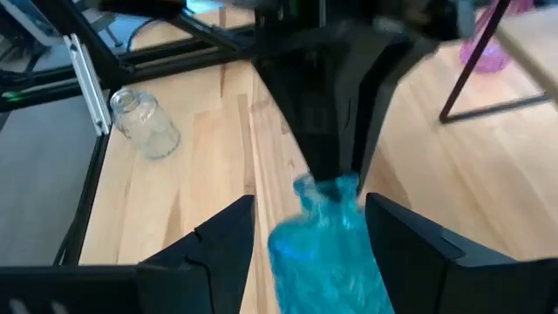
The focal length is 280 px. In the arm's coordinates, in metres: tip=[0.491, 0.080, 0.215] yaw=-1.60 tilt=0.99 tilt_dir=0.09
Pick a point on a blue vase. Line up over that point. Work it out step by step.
Blue vase: at (324, 267)
Going straight down, the gripper lands at: (316, 223)
Gap right in the image: about 0.001 m
Gap up in the image: about -0.017 m
Image right, in the arm's axes = (cos(yaw), sin(yaw)) = (cos(-1.60), sin(-1.60)) = (-0.029, -1.000)
Image up, in the arm's axes = (-sin(yaw), cos(yaw)) = (1.000, -0.029)
Move = gap right * image right + gap up * image up = 0.001 * (-0.029, -1.000) + (-0.017) * (1.000, -0.029) = (-0.017, -0.001) m
Goal = tip + move = (0.491, 0.080) + (-0.017, -0.001) = (0.474, 0.079) m
Distance to move = sqrt((-0.017)^2 + (-0.001)^2) = 0.017 m
Already lined up (within 0.02 m)? 0.017 < 0.02, so yes
